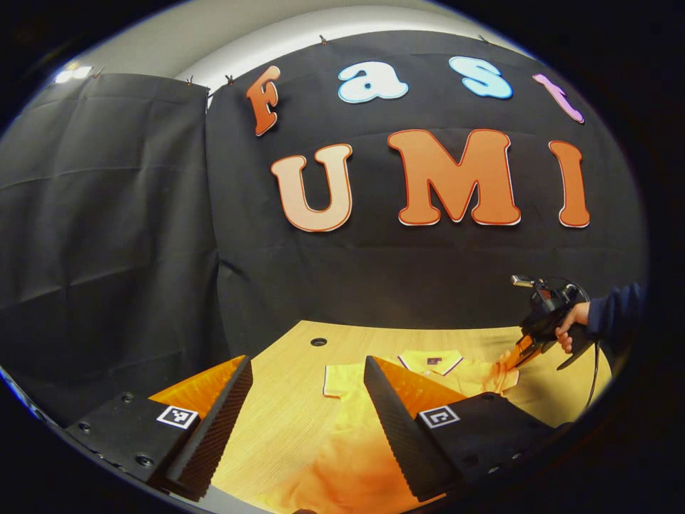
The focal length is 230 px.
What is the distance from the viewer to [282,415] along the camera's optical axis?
355 millimetres

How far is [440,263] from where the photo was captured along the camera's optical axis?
0.68 m

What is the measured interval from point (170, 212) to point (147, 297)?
408 mm

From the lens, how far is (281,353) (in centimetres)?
61.0

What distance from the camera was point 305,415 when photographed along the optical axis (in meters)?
0.36

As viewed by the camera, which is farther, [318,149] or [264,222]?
[264,222]

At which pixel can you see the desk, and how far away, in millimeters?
(286, 407), 382 millimeters

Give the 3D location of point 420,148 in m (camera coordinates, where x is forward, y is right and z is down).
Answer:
(0.586, 0.245, -0.362)

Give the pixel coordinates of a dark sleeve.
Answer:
[618, 318]

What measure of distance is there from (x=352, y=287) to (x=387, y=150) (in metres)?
0.53

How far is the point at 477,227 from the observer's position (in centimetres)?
60.8

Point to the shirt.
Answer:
(350, 457)

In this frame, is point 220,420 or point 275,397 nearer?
point 220,420

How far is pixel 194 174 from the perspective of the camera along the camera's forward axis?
83.4 cm

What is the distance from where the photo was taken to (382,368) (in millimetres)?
129

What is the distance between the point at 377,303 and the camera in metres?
0.78

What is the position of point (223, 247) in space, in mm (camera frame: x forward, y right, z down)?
(927, -531, -53)

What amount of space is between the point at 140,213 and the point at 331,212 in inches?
29.22

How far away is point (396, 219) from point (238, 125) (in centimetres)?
79.8

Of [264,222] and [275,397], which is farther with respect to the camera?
[264,222]
